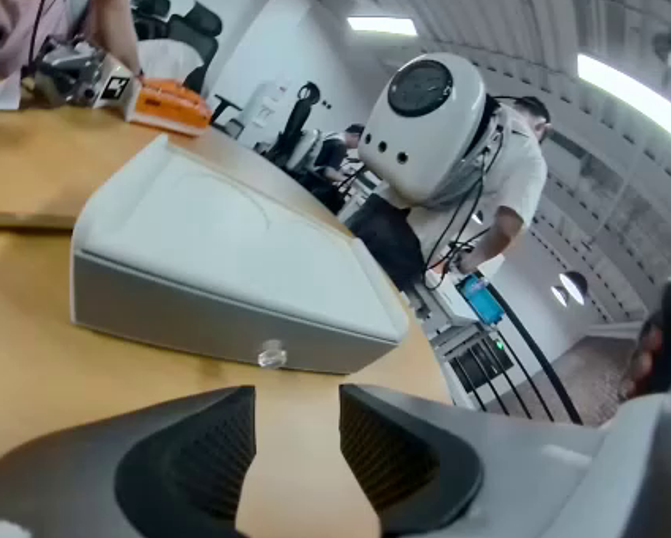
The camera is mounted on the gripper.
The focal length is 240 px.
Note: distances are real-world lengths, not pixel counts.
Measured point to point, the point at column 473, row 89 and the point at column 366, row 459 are 0.74 m apart.
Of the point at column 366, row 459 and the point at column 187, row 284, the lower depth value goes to the point at column 366, row 459.
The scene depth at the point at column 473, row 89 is 0.49 m.
